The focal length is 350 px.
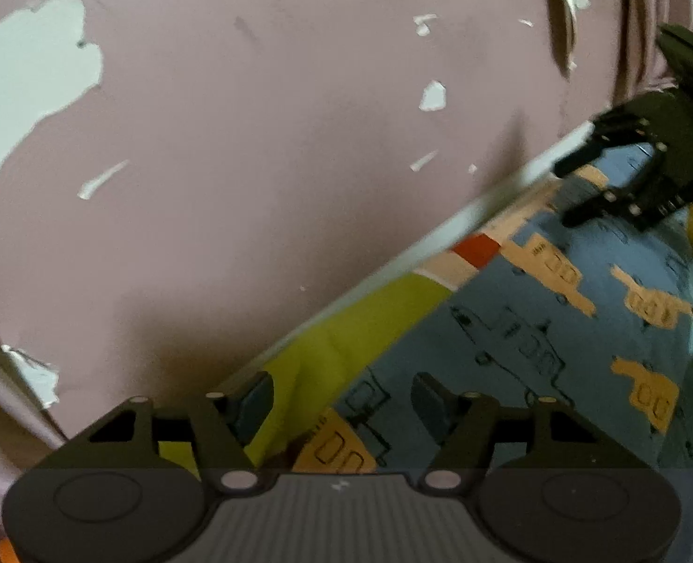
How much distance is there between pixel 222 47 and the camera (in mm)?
122

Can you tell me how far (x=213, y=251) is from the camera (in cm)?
17.8

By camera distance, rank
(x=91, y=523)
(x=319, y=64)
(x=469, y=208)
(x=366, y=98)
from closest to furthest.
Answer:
(x=91, y=523), (x=319, y=64), (x=366, y=98), (x=469, y=208)

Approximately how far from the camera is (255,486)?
2.13 inches

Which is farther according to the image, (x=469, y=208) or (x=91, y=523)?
(x=469, y=208)

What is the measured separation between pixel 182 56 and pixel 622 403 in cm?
28.3

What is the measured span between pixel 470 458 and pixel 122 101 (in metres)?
0.17

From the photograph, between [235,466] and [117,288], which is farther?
[117,288]

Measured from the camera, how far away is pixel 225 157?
154 mm

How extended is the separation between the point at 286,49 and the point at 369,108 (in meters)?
0.06

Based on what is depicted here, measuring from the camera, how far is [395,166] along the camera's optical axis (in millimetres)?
221

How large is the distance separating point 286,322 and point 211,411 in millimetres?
143

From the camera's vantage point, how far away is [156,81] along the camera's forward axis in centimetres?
11.5

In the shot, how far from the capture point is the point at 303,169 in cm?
18.3

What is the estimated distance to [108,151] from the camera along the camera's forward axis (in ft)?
0.39

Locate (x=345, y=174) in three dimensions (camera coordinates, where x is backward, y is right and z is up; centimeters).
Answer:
(-20.2, 0.0, 6.4)

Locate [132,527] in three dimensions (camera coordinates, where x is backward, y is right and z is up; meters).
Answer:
(-0.036, -0.033, -0.038)
